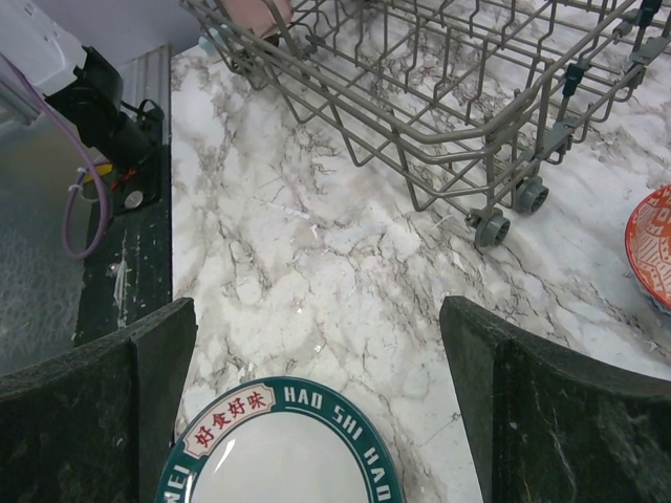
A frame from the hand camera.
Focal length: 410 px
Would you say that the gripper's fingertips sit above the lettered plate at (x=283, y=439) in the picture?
yes
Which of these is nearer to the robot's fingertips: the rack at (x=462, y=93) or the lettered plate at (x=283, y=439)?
lettered plate
